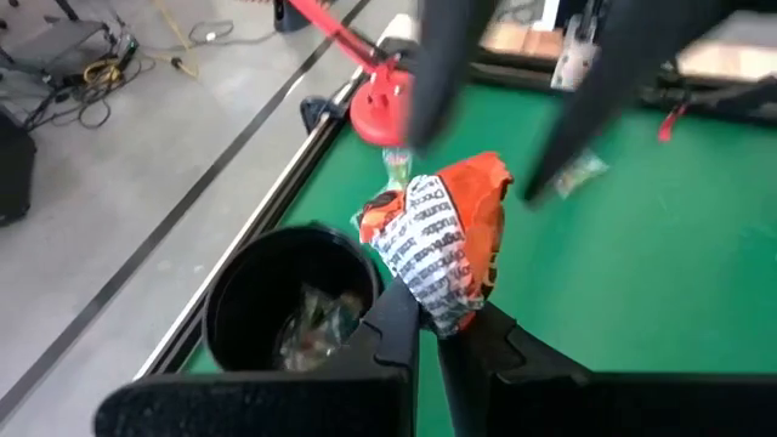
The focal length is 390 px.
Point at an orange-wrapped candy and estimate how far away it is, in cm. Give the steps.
Position in the image: (430, 225)
Edge pixels: (413, 178), (494, 278)
Size in the image = √((494 - 413)² + (278 - 178)²) = 129 px
True size ≈ 2.7 cm
Distance = focal length × true size / size in the image = 390 × 2.7 / 129 = 8.2 cm
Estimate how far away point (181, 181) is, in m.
1.81
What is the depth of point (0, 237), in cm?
175.5
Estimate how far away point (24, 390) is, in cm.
132.3
